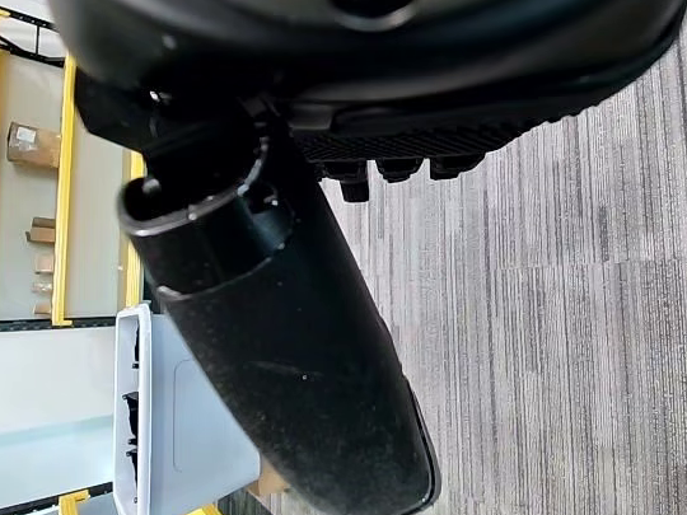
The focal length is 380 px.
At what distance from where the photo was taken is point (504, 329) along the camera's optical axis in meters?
0.712

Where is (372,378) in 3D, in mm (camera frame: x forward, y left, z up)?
(84, -6, -26)

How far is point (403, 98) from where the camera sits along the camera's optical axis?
0.199 ft

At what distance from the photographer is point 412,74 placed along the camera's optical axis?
55 mm

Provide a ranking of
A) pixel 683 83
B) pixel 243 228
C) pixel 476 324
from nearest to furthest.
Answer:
pixel 243 228 < pixel 683 83 < pixel 476 324

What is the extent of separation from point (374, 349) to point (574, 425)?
2.265ft

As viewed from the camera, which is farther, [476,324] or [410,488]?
[476,324]

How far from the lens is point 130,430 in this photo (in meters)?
1.135

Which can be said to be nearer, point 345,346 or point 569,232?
point 345,346

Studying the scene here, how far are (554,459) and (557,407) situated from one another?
0.088 meters

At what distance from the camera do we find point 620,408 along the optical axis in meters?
0.564

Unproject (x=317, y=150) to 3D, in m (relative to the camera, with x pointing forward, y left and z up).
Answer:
(0.079, 0.006, 0.022)

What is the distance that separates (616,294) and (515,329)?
0.575 ft

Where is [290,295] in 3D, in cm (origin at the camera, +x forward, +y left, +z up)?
(7.1, 1.0, -0.7)

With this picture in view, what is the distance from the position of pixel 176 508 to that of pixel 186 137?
1.075 meters

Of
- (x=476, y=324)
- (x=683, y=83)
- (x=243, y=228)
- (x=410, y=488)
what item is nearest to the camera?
(x=243, y=228)

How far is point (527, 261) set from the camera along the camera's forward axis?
0.678 m

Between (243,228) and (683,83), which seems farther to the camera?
(683,83)

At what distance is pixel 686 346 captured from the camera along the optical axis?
0.505 metres

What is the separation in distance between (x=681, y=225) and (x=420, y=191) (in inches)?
18.76

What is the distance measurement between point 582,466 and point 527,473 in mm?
103

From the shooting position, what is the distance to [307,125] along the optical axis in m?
0.068

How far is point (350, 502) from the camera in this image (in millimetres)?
90
